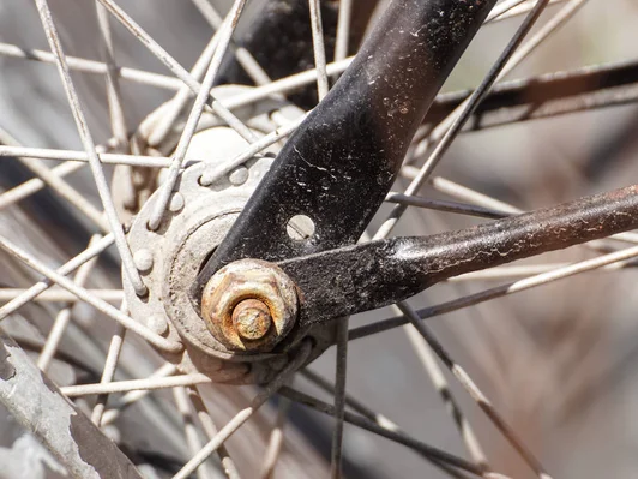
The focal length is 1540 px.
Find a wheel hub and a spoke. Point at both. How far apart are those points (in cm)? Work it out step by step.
Wheel hub: at (192, 250), depth: about 35.5 cm
Spoke: at (146, 383), depth: about 36.1 cm
Difference in the image plane: about 3.3 cm
Depth difference = 36.1 - 35.5 = 0.6 cm
Distance = sqrt(difference in the image plane^2 + depth difference^2) = sqrt(3.3^2 + 0.6^2) = 3.4 cm
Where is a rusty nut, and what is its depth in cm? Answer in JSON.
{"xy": [250, 305], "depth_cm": 32.5}
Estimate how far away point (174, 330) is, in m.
0.362
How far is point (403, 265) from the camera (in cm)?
32.8
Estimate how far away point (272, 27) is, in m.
0.438
